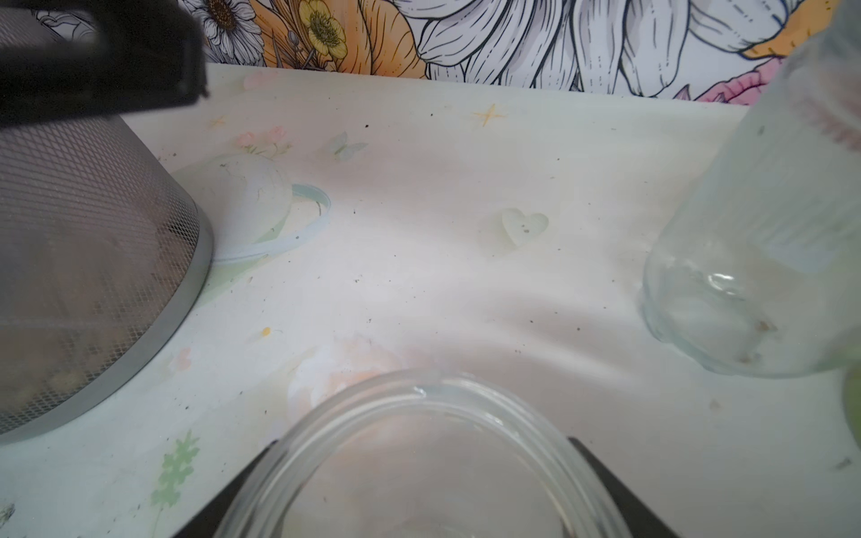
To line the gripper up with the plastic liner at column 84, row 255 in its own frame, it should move 191 millimeters to the left and 25 millimeters up.
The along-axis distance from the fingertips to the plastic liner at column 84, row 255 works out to 93 millimeters.
